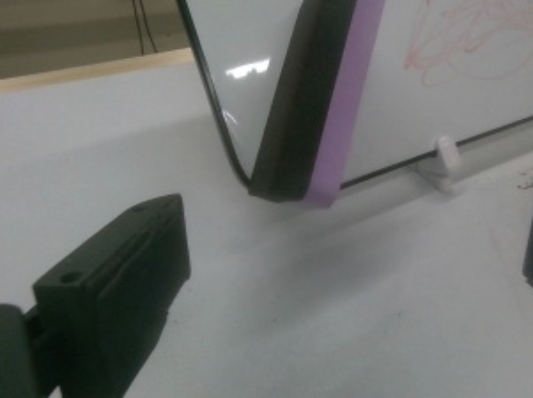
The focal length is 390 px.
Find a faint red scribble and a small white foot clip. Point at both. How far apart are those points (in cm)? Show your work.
Faint red scribble: at (482, 36), depth ≈ 25.3 cm
Small white foot clip: at (434, 168), depth ≈ 24.1 cm
Offset in the image plane ≈ 9.5 cm
Depth offset = 25.3 − 24.1 = 1.2 cm
Distance = √(offset in the image plane² + depth offset²) = √(9.5² + 1.2²) = 9.6 cm
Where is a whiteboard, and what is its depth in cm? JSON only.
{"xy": [505, 45], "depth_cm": 26.0}
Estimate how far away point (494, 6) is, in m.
0.259
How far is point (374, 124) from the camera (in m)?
0.219
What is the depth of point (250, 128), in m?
0.194
